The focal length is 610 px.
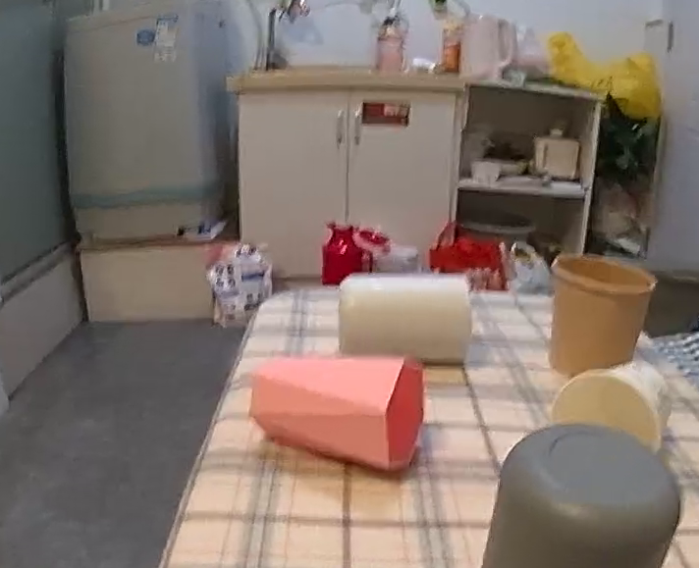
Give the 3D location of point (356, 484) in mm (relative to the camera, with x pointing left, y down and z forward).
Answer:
(-4, 116, 337)

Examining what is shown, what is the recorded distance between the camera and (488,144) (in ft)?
7.032

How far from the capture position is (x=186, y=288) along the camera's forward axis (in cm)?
198.2

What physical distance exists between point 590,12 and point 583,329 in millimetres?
2154

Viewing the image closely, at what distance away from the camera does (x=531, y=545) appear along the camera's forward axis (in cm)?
17.7

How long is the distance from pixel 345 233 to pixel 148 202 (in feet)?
2.221

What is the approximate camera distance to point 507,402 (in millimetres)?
434

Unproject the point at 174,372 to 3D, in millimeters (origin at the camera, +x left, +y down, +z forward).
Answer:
(488, 231, 1621)

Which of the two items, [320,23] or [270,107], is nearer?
[270,107]

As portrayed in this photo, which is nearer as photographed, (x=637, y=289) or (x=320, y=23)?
(x=637, y=289)

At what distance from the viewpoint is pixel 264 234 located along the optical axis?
6.656ft

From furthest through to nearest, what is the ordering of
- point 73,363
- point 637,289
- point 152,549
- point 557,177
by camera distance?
point 557,177 > point 73,363 > point 152,549 > point 637,289

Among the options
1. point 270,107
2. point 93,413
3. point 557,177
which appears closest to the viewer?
point 93,413

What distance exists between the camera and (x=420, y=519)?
0.307m

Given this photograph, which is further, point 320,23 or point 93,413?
point 320,23

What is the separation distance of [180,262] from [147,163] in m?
0.351

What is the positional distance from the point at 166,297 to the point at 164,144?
0.519 m

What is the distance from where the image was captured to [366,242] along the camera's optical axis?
1720 mm

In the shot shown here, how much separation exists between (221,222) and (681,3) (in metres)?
1.859

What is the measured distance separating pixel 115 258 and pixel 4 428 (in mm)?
762

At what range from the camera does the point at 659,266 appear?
1093 millimetres

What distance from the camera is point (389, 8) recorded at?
2162mm

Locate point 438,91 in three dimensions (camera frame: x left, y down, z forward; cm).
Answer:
(-27.4, -63.4, 187.9)
